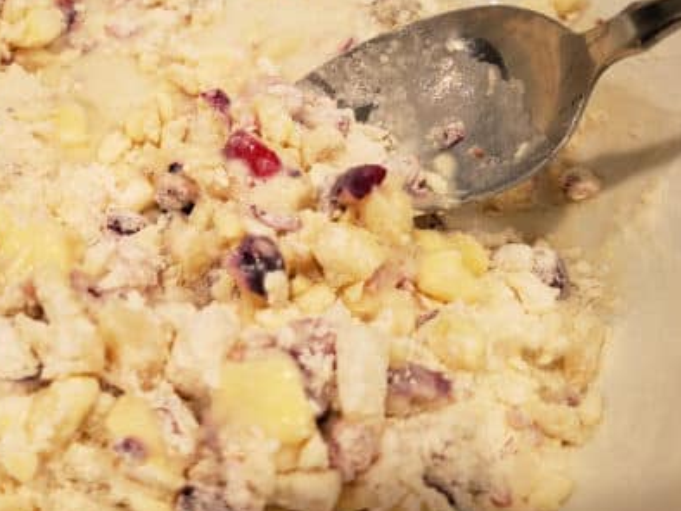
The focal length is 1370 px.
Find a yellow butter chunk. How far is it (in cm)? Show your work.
Position in the image: (263, 397)
Endpoints: (220, 380), (313, 420)
Size in the image = √((313 - 220)² + (420 - 380)²) = 101 px
Real size ≈ 1.8 cm
Distance = focal length · real size / size in the image = 1370 · 1.8 / 101 = 24.4 cm
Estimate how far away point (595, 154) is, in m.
0.30
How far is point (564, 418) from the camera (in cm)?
25.9
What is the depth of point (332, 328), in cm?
25.6
